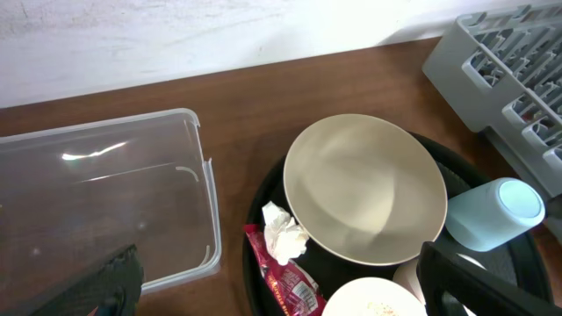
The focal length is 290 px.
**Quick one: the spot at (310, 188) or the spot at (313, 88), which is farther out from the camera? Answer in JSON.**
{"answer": "spot at (313, 88)"}

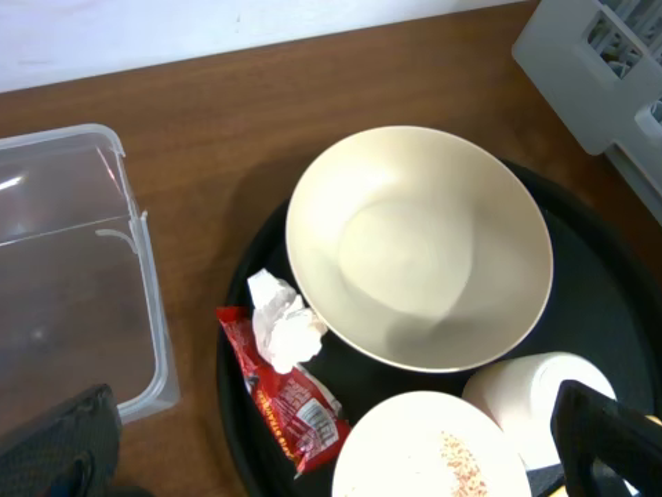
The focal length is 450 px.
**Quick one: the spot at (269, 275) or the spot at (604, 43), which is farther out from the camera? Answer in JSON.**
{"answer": "spot at (604, 43)"}

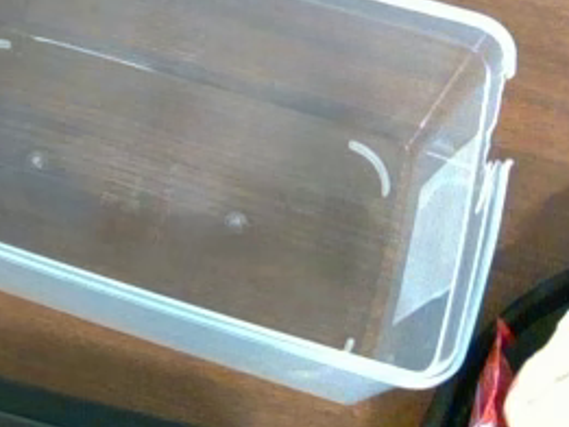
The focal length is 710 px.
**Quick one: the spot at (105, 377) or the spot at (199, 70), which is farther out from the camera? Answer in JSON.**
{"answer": "spot at (199, 70)"}

